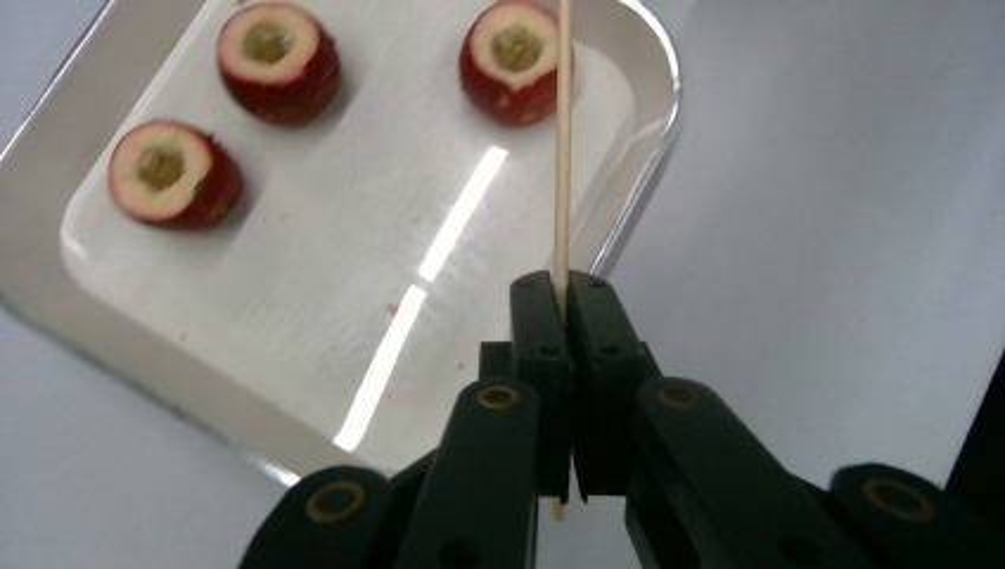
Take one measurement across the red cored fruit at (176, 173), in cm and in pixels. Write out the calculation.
True size ≈ 2.6 cm
Opposite edges: (159, 225), (192, 128)
Size in pixels = √((192 - 159)² + (225 - 128)²) = 102 px
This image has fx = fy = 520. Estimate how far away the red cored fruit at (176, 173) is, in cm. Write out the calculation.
Distance from the camera = focal length · true size / size in pixels = 520 · 2.6 / 102 = 13.3 cm
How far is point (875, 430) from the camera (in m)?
0.14
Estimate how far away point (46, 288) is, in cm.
13.8
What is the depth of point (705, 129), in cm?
15.1
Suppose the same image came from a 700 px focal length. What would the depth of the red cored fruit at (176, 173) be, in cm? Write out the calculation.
Distance from the camera = focal length · true size / size in pixels = 700 · 2.6 / 102 = 17.8 cm
